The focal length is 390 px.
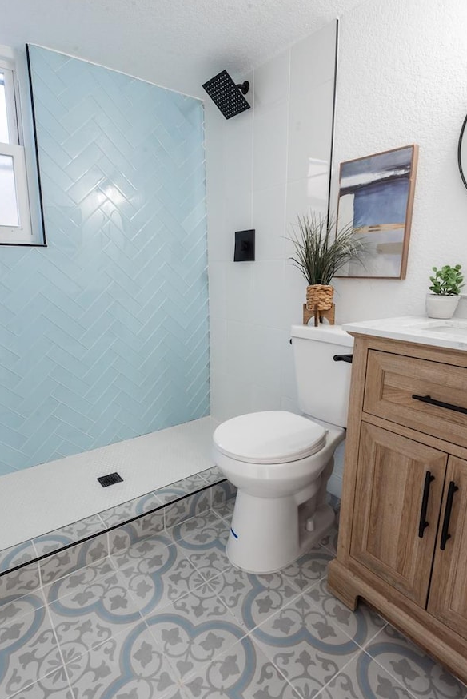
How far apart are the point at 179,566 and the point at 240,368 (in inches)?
44.2

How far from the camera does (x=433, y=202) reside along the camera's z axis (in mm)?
1342

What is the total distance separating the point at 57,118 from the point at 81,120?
0.36ft

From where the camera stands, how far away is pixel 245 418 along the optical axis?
1.56m

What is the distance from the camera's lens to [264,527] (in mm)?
1428

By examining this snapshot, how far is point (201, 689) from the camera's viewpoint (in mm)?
1046

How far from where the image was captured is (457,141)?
127 centimetres

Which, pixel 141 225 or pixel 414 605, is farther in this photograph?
pixel 141 225

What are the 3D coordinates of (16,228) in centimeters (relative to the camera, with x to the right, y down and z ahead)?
(-104, -58, 186)

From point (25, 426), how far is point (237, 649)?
1410 millimetres

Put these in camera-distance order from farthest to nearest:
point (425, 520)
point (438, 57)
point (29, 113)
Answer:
point (29, 113) > point (438, 57) > point (425, 520)

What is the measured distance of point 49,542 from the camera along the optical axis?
1.43m

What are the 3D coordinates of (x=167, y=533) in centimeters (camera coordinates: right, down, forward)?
(-29, 80, 166)

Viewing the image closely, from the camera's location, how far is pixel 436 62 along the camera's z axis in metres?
1.29

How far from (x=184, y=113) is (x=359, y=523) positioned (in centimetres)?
222

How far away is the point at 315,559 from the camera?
150 cm

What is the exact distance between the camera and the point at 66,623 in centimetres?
124

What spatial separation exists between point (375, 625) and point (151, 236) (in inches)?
79.7

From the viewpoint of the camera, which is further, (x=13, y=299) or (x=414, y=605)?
(x=13, y=299)

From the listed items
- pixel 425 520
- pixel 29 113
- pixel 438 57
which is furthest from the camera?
pixel 29 113

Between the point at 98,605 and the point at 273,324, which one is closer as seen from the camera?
the point at 98,605

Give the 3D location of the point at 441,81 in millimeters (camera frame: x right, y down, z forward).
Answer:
(683, -882, 1283)

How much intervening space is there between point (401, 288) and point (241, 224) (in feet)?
3.24
